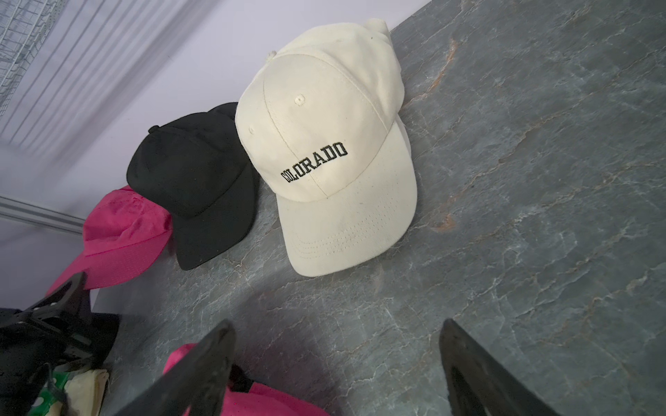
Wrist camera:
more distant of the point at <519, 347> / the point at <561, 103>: The point at <561, 103>.
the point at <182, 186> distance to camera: 33 cm.
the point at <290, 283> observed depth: 27 cm.
